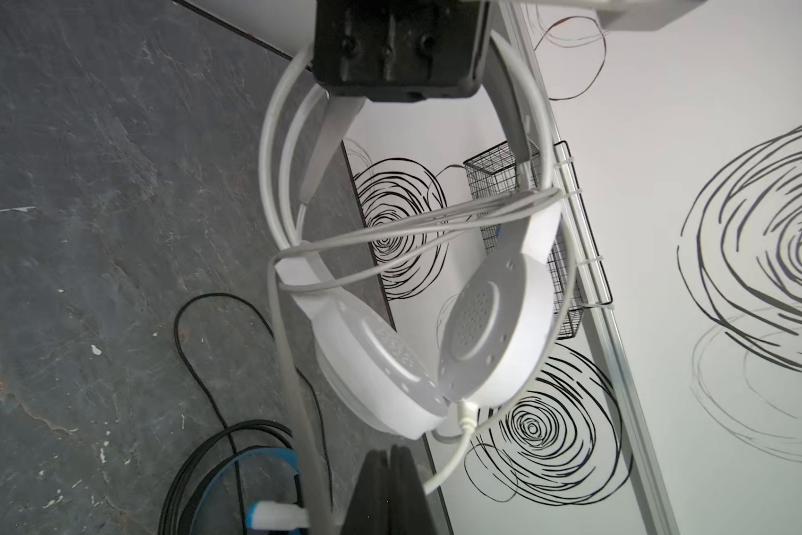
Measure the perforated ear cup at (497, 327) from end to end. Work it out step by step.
Physical size: about 8.5 cm
Endpoints: (474, 402), (521, 253)
Apparent size = sqrt((521 - 474)^2 + (402 - 253)^2) = 156 px
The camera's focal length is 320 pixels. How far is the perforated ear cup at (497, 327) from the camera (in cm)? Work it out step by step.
Distance from the camera = focal length * physical size / apparent size = 320 * 8.5 / 156 = 17.4 cm
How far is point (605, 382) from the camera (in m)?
0.56
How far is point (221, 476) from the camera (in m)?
0.40
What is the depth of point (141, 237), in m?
0.39
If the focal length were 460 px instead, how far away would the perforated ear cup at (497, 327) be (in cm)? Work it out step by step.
Distance from the camera = focal length * physical size / apparent size = 460 * 8.5 / 156 = 25.1 cm
